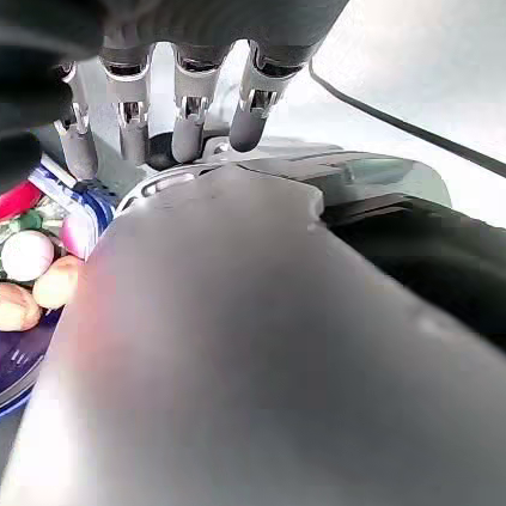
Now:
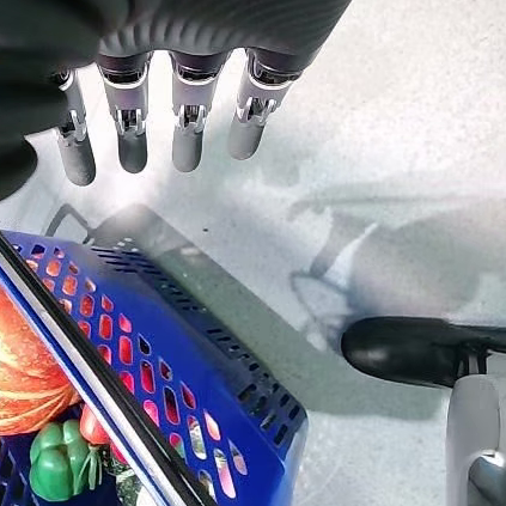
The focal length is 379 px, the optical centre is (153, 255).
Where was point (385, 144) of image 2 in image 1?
out of view
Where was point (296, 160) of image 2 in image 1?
hidden
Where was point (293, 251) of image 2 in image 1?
hidden
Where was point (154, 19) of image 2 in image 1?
on the gripper
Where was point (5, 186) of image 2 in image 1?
on the gripper
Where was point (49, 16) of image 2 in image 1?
on the gripper
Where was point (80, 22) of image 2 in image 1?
on the gripper
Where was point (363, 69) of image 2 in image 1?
out of view
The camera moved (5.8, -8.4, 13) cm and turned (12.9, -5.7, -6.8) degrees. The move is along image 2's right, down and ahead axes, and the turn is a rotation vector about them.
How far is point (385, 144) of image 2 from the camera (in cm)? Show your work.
Match in image 1: out of view, so can't triangulate
Estimated depth ≈ 51.3 cm
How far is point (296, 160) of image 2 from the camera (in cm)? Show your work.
Match in image 1: hidden, so can't triangulate
Estimated depth ≈ 56.8 cm
